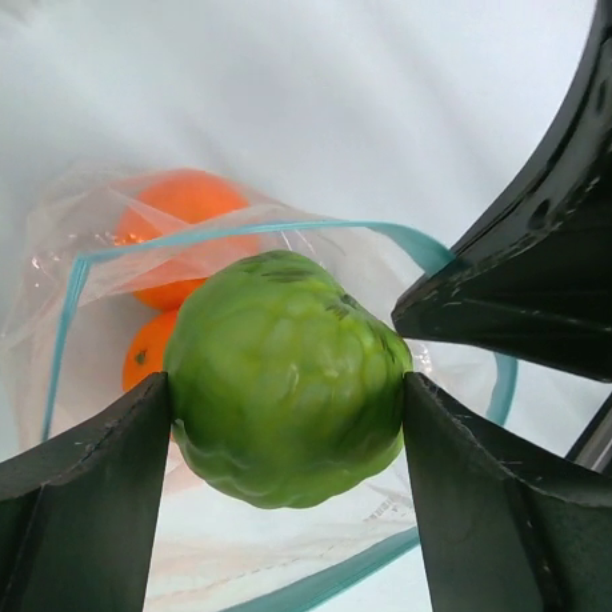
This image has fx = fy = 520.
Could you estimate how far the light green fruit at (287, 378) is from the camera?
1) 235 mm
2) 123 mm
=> 2
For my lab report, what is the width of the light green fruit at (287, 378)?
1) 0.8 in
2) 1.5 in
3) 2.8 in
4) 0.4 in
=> 3
